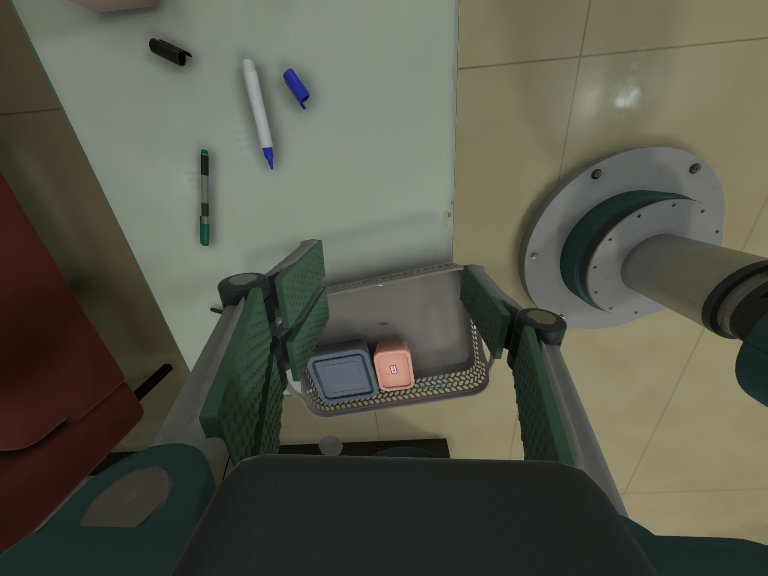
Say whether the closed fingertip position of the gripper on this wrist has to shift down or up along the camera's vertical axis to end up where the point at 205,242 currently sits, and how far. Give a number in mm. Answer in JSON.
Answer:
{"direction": "up", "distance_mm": 76}

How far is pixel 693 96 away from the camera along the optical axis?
2.290 feet

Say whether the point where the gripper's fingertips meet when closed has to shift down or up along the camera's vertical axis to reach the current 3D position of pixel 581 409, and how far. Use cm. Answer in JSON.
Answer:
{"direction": "down", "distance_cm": 3.4}

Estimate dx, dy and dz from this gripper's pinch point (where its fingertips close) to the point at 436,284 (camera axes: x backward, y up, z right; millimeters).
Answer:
(-290, 10, 84)

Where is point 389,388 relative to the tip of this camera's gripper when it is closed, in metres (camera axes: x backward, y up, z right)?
(-0.332, -0.184, 0.004)

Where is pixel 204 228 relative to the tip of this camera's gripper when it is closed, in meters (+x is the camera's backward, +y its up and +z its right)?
(-0.247, 0.096, -0.284)

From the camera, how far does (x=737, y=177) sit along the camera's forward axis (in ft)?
2.546

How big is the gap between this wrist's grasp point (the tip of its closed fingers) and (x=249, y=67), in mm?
361

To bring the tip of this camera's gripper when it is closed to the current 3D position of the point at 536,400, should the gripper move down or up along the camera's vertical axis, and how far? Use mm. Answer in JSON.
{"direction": "down", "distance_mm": 32}

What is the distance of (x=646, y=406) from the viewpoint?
45.24 inches

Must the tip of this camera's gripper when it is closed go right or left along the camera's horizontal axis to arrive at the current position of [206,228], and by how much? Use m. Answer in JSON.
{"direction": "left", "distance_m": 0.282}

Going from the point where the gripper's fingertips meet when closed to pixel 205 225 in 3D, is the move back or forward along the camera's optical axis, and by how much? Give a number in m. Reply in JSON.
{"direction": "forward", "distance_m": 0.246}

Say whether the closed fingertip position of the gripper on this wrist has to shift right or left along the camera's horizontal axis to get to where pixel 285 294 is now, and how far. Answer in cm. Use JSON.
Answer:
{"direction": "left", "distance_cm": 5.1}

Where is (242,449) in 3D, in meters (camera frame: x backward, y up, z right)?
(-0.068, -0.040, -0.035)

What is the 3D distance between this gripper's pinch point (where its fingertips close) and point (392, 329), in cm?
33.7

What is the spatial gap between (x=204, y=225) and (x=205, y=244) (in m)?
0.031

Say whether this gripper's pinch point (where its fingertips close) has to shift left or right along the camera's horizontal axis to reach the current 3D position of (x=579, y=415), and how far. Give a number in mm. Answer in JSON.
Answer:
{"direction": "right", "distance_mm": 53}

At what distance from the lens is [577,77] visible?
26.94 inches
